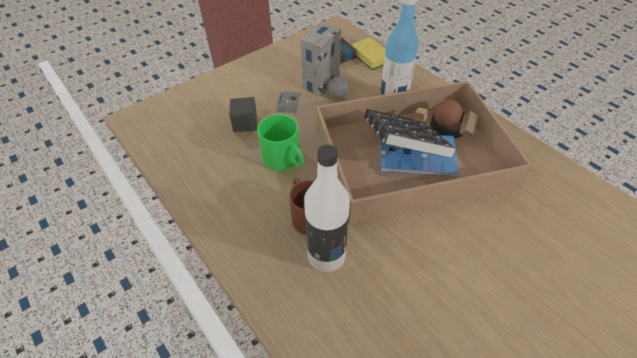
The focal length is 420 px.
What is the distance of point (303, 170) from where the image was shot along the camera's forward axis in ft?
3.25

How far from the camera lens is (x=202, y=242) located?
0.87 metres

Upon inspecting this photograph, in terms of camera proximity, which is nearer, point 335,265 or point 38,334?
point 335,265

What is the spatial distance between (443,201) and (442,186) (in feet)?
0.19

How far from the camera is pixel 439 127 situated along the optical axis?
41.03 inches

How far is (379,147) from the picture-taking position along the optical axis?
103.4 cm

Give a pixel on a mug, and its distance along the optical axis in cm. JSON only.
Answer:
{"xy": [279, 150], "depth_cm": 94.1}

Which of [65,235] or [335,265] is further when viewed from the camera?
[65,235]

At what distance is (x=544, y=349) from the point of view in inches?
28.71

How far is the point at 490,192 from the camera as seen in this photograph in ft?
3.07

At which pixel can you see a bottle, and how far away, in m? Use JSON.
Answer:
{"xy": [400, 52], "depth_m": 0.989}

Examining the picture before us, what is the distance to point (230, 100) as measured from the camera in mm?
1063

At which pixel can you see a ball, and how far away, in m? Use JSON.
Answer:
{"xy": [448, 113], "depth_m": 1.016}

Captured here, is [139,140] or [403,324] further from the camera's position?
[139,140]

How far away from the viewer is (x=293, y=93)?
117.3 cm

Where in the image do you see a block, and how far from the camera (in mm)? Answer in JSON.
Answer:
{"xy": [468, 124], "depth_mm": 1013}

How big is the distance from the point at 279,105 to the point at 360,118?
223 millimetres

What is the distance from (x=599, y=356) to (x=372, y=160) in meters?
0.57

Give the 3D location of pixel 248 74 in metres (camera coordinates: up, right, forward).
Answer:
(0.303, -0.204, 1.235)

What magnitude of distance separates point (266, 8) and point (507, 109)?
1492mm

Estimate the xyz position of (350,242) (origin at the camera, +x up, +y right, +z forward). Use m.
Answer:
(-0.131, 0.065, 0.870)
